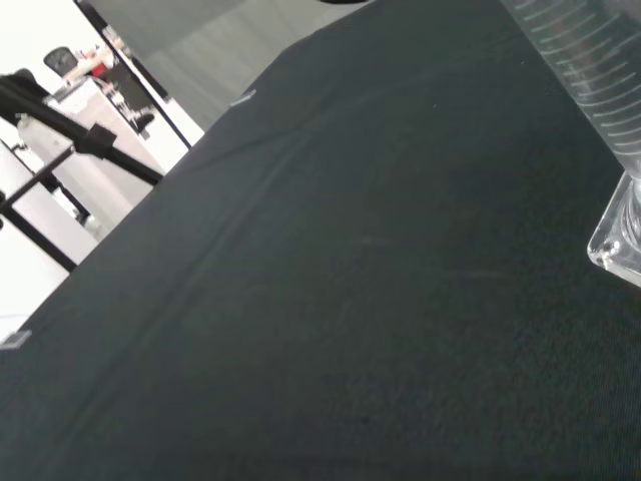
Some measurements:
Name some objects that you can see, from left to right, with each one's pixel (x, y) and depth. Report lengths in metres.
black office chair: [61, 60]; 5.956 m
black metal stand: [98, 141]; 0.738 m

